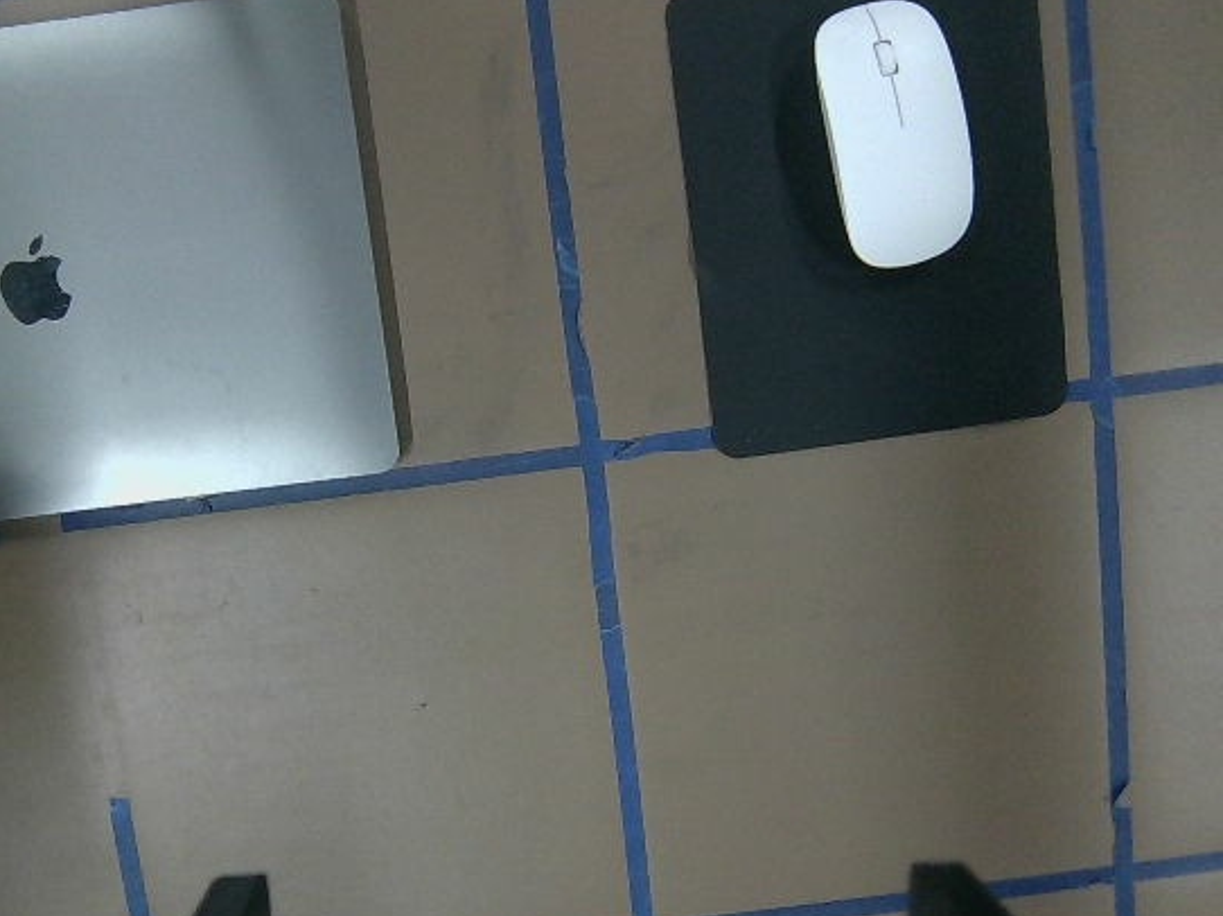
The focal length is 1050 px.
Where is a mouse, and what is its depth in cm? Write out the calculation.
Position in the image: (894, 113)
Edges: (828, 145), (965, 120)
Size in the image = √((965 - 828)² + (145 - 120)²) = 139 px
Real size ≈ 6.0 cm
Depth = focal length × real size / size in the image = 1050 × 6.0 / 139 = 45.3 cm
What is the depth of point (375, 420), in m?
0.482
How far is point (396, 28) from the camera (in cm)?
46.2
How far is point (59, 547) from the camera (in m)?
0.494
